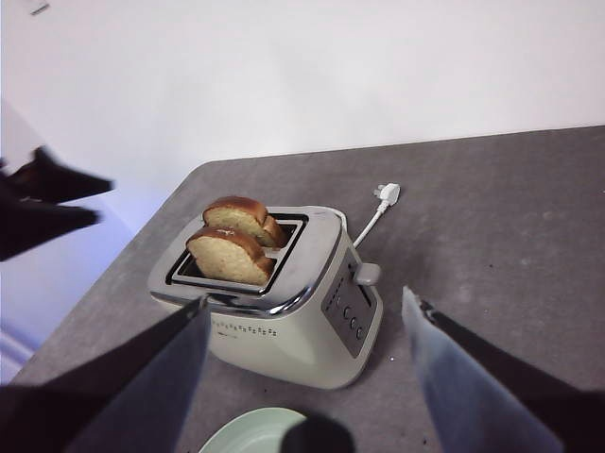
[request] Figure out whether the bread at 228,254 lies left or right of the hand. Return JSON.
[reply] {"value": "left"}
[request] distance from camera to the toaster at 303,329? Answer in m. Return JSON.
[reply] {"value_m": 0.433}
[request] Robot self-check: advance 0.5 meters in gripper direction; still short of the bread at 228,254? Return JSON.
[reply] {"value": false}
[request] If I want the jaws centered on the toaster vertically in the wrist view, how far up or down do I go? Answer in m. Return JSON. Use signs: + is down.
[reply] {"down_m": 0.184}
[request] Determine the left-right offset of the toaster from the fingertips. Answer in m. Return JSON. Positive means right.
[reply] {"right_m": -0.006}
